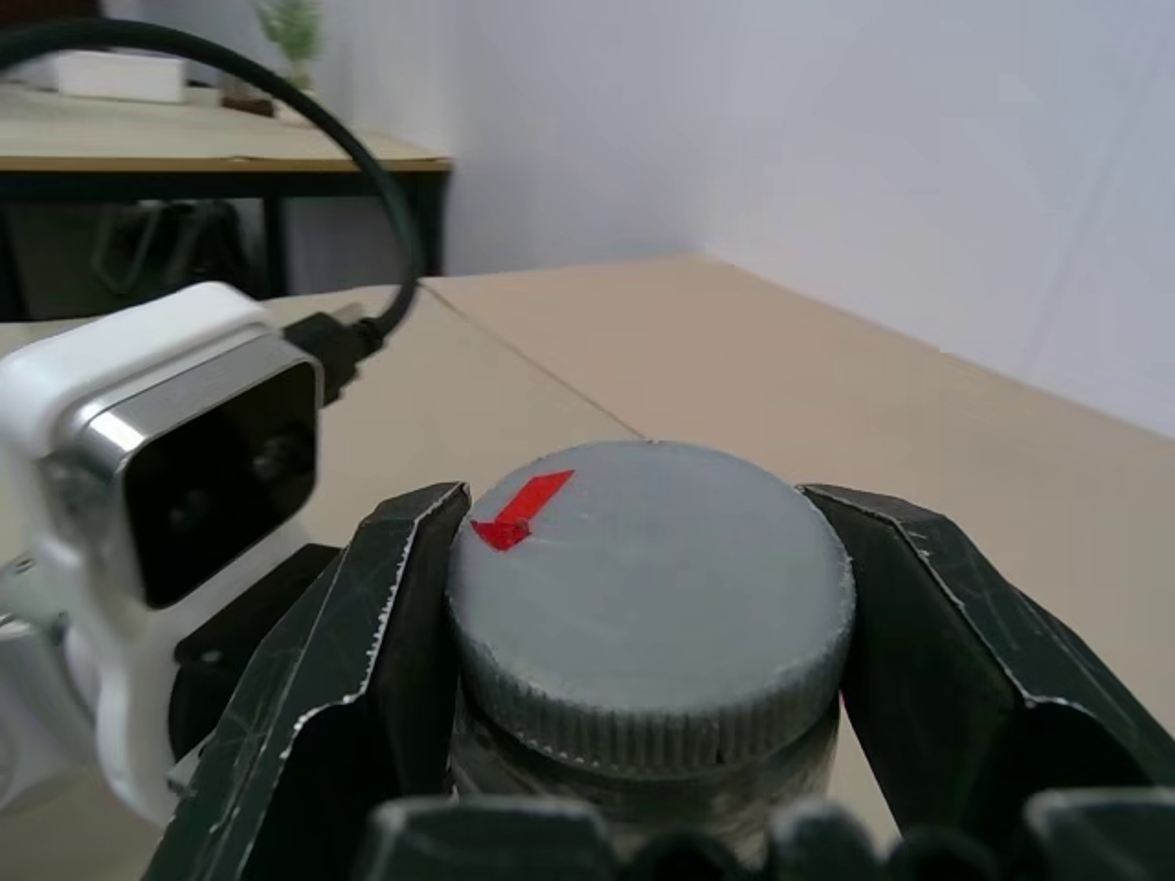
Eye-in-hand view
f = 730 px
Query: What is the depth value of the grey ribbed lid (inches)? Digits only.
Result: 3.0
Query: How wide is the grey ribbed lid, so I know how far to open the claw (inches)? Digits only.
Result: 1.7
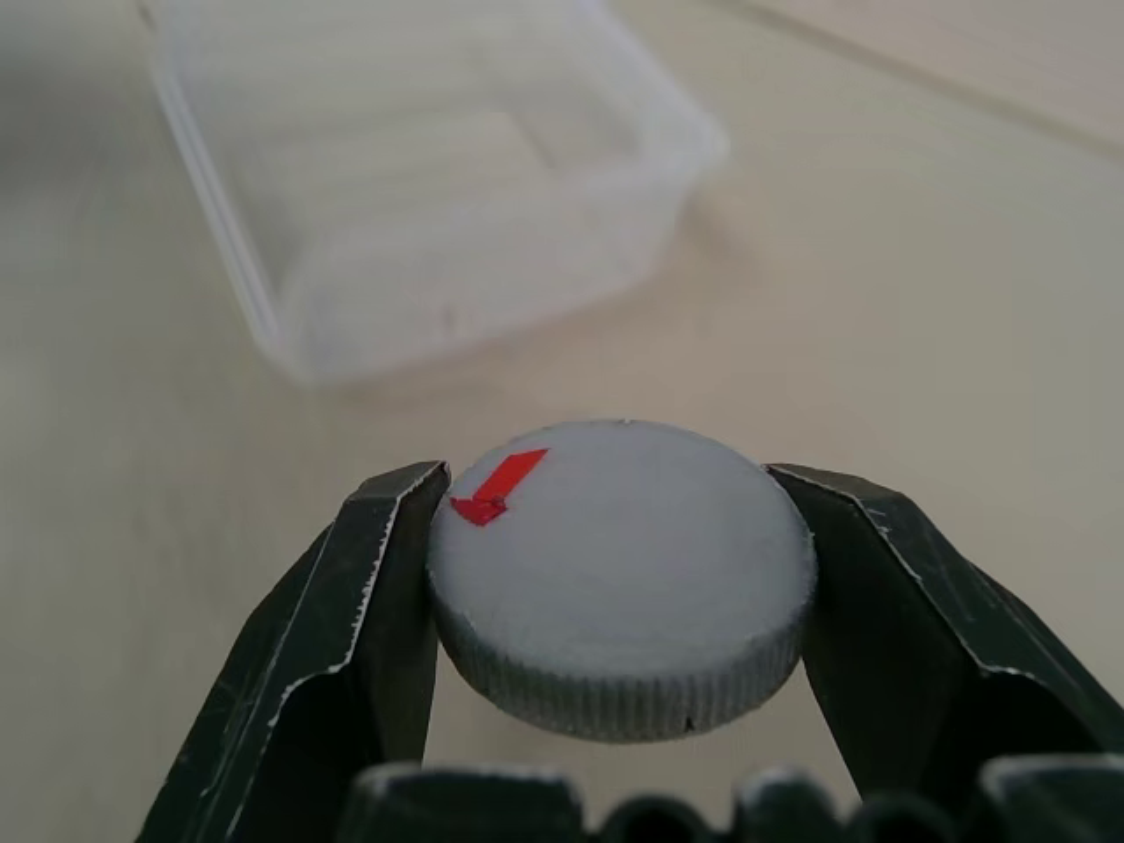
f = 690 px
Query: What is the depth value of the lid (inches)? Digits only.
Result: 3.1
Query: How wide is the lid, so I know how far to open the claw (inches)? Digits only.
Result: 1.7
